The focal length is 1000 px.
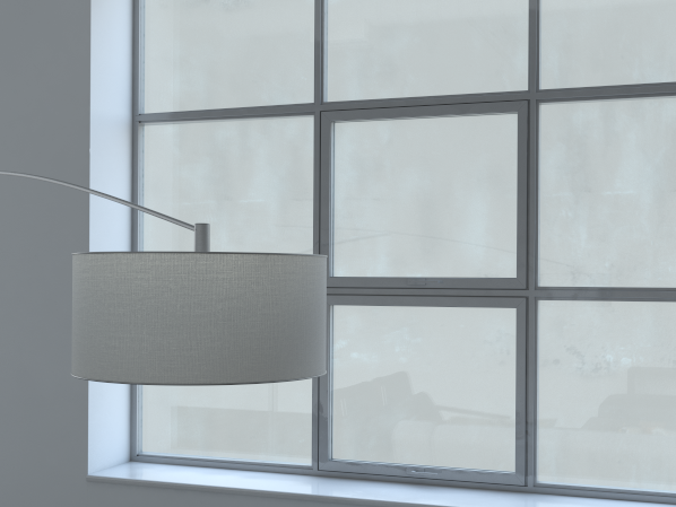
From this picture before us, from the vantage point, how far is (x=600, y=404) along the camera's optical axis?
19683 millimetres

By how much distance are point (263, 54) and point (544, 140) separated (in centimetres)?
579

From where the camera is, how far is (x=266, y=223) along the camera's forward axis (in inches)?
675

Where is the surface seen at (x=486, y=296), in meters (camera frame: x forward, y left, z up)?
(3.98, -0.59, -0.17)

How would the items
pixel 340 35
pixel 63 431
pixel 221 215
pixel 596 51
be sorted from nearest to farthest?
pixel 63 431 → pixel 221 215 → pixel 340 35 → pixel 596 51

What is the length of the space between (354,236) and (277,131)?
227 cm

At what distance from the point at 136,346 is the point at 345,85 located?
17154mm

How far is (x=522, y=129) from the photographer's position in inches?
155

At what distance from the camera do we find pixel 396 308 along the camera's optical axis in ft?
59.9

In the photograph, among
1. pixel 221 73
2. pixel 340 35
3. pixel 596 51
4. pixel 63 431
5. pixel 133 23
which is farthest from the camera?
pixel 596 51

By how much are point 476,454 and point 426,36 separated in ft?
26.2

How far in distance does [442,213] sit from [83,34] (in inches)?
586

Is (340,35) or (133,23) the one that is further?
(340,35)

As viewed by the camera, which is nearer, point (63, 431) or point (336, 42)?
point (63, 431)

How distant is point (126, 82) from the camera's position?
452cm

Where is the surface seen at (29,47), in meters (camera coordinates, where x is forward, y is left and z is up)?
(4.38, 1.33, 0.89)

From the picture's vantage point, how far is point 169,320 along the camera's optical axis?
1515mm

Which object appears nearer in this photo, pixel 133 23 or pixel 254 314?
pixel 254 314

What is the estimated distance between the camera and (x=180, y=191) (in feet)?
52.7

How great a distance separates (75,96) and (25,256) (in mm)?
725

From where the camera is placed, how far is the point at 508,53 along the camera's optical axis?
65.1 ft

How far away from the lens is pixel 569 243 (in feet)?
64.6

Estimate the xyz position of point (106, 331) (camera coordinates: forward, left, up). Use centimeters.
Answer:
(155, 36, -12)
